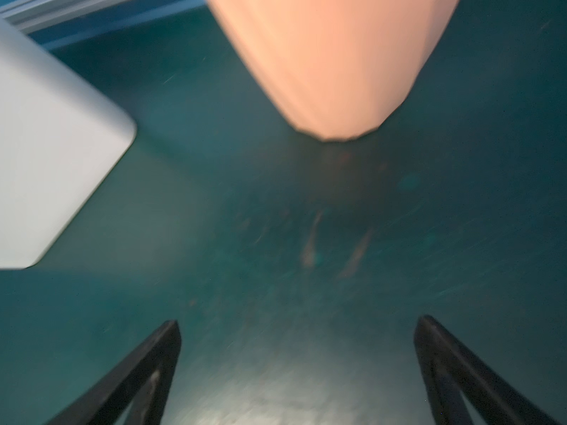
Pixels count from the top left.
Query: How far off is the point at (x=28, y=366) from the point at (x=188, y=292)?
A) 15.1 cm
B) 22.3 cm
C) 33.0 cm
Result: B) 22.3 cm
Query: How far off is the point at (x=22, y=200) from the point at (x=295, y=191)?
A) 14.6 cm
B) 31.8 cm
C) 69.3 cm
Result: B) 31.8 cm
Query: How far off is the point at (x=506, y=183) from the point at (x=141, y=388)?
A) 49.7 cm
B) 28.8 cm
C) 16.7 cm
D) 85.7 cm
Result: B) 28.8 cm
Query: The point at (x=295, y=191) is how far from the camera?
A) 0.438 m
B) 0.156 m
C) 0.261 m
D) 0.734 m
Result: C) 0.261 m
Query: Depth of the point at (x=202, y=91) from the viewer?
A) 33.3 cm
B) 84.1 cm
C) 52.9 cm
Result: A) 33.3 cm
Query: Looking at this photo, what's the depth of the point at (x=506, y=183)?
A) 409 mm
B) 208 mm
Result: B) 208 mm
